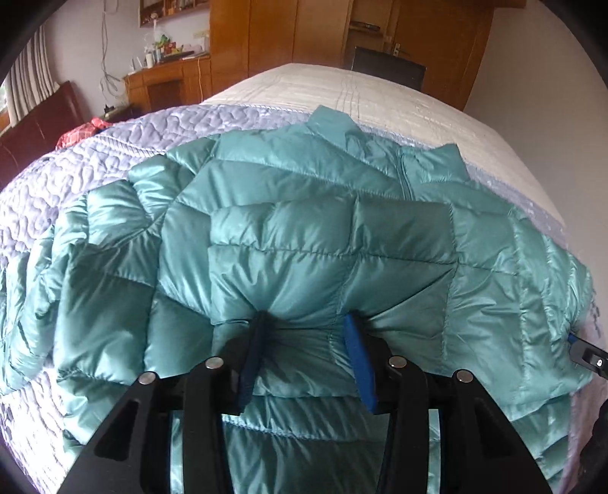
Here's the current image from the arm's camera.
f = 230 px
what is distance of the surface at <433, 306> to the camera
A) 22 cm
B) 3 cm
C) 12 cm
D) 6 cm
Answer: C
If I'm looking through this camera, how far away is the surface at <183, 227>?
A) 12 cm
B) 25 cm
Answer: A
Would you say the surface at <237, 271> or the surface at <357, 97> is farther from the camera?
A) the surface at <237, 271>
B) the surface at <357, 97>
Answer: B
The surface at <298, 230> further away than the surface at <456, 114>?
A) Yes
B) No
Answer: B
